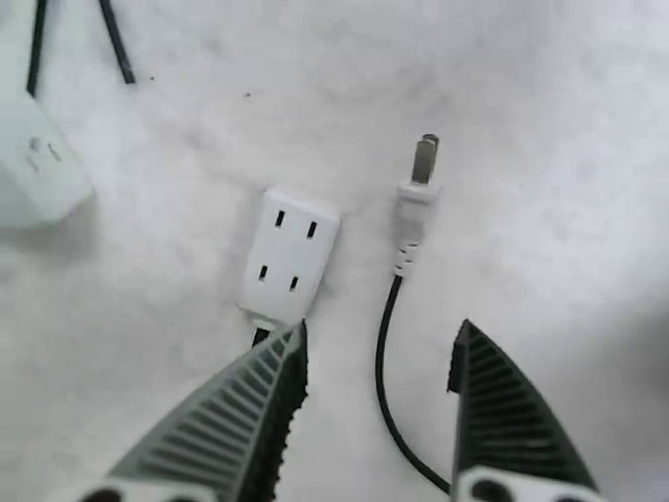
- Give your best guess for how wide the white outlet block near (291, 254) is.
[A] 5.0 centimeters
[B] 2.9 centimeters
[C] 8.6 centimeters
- [B]
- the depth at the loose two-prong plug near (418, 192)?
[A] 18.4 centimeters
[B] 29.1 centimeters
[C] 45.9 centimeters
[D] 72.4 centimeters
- [A]
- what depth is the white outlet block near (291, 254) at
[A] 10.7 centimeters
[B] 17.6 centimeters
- [B]
